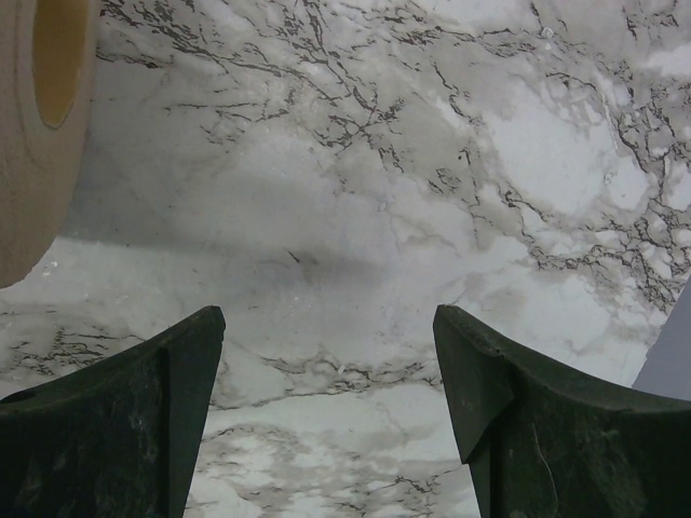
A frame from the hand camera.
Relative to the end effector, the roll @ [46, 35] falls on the left.
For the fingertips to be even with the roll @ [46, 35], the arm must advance 17 mm.
